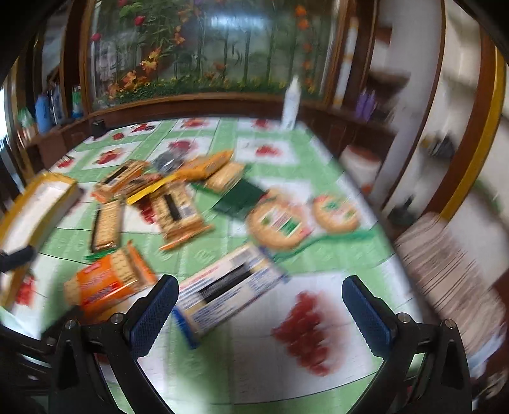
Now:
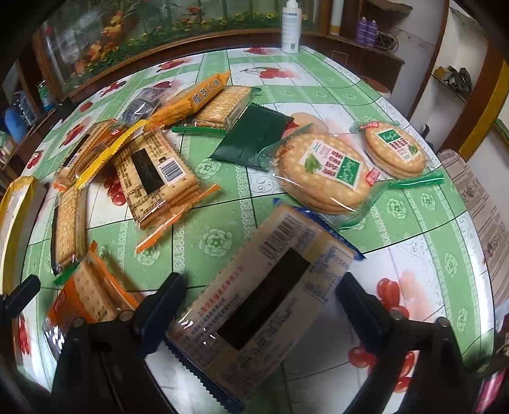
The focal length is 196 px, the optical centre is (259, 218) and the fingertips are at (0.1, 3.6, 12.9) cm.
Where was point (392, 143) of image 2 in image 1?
[331, 212]
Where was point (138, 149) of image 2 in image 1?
[167, 192]
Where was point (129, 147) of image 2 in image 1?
[161, 189]
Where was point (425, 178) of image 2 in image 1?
[355, 235]
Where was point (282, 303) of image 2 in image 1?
[233, 287]
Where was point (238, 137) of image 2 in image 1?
[229, 199]
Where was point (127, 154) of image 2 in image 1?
[159, 193]
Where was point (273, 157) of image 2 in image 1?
[247, 214]
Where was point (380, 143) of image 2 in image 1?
[321, 211]
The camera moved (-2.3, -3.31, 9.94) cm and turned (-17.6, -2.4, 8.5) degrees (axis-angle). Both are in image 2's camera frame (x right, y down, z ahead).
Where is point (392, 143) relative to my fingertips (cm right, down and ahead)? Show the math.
In image 1: (331, 212)
Lens distortion: too large to triangulate
Depth by eye ≈ 14.9 cm
Right of the camera ≈ 13.0 cm
Down from the camera ≈ -7.4 cm
From the fingertips = (right, down, depth) - fingertips = (13.0, -7.4, 14.9) - (0.1, 3.6, 12.9) = (12.9, -11.0, 2.0) cm
If I closed now, would that point be between the fingertips? no
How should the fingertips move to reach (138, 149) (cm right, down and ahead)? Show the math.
In image 1: (167, 192)
Lens distortion: too large to triangulate
Depth by eye ≈ 14.4 cm
Right of the camera ≈ -10.9 cm
Down from the camera ≈ -6.3 cm
From the fingertips = (right, down, depth) - fingertips = (-10.9, -6.3, 14.4) - (0.1, 3.6, 12.9) = (-11.0, -9.9, 1.5) cm
If I closed now, would that point be between the fingertips? no
